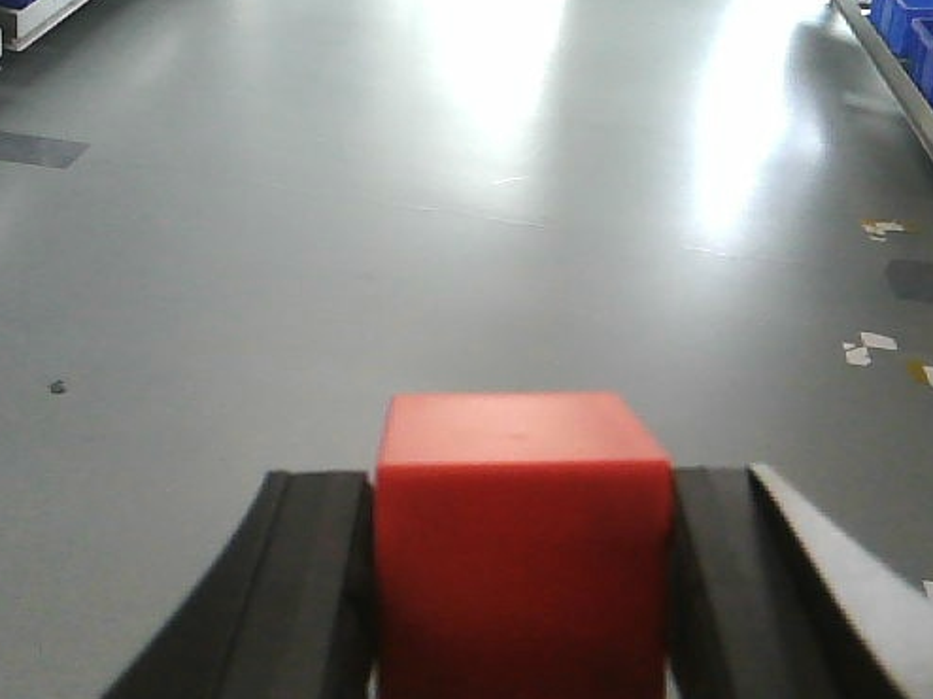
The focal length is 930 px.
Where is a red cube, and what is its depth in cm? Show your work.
Pixel: (524, 507)
Edge pixels: (378, 571), (665, 568)
Apparent size = sqrt((665 - 378)^2 + (571 - 568)^2) = 287 px
Real size: about 3.1 cm
Depth = focal length * real size / apparent size = 930 * 3.1 / 287 = 10.0 cm
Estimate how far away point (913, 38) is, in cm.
257.5
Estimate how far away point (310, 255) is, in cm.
195.0
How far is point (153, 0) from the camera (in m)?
3.087
